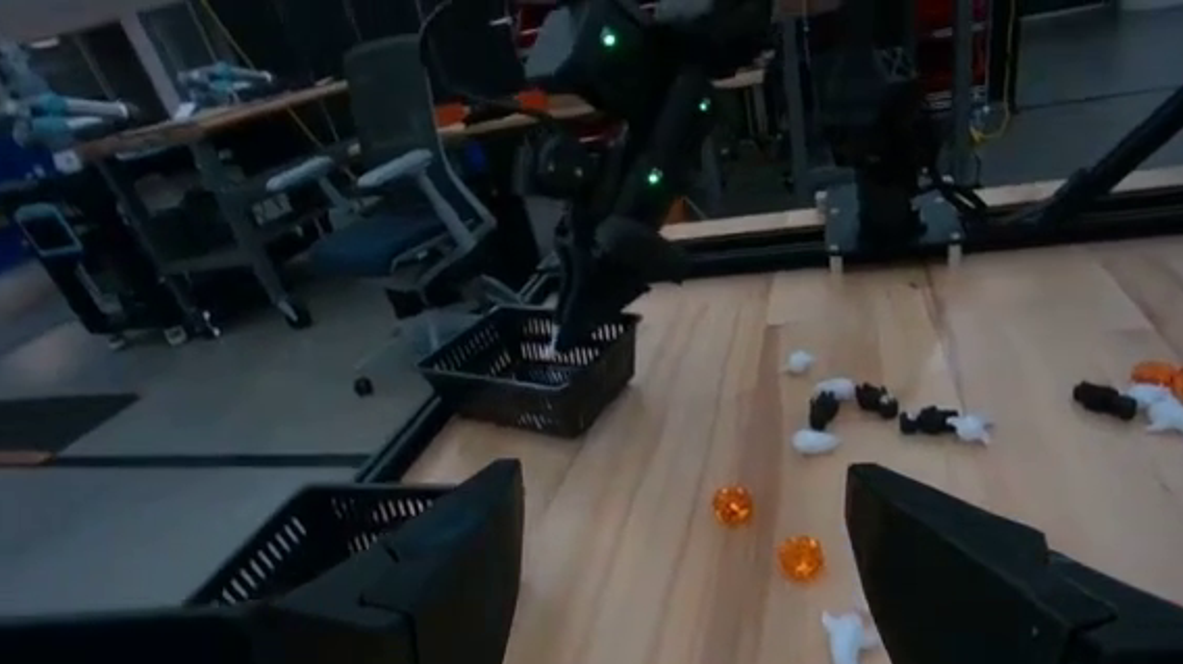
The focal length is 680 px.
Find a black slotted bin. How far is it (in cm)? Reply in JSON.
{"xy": [519, 386], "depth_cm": 47.7}
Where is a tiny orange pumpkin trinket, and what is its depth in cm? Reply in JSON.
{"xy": [802, 550], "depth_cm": 34.7}
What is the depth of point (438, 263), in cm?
239.8
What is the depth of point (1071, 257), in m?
0.59
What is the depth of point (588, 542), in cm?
39.7
